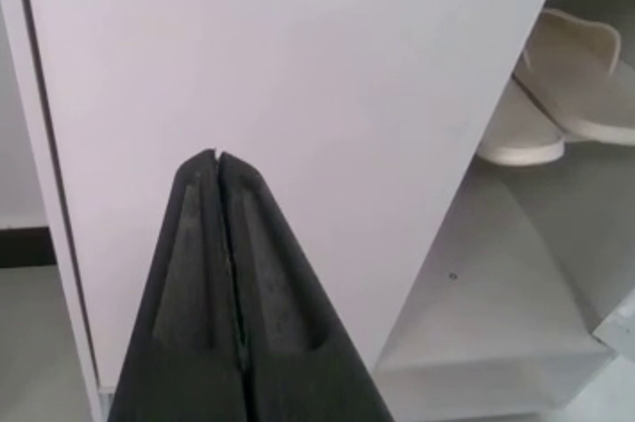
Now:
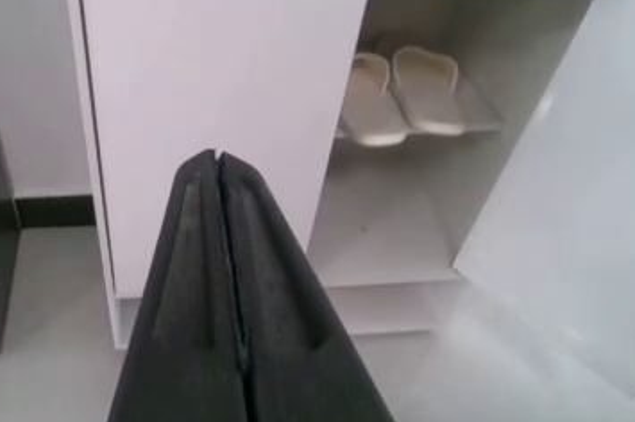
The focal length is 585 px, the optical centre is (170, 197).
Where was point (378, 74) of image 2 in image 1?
hidden
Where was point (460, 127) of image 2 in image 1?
out of view
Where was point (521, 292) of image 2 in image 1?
out of view
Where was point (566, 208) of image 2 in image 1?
out of view
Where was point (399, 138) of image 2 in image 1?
[557, 151]
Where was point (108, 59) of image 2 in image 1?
[68, 22]
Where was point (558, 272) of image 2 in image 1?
out of view
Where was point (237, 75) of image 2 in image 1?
[312, 51]
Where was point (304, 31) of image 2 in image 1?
out of view
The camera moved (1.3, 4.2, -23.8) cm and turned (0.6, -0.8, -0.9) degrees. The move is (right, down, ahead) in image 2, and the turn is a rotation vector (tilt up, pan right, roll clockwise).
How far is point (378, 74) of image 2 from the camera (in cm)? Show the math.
Match in image 1: hidden, so can't triangulate
Depth by eye ~ 66.6 cm
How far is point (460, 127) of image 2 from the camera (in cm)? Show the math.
Match in image 1: out of view, so can't triangulate
Depth by eye ~ 61.4 cm
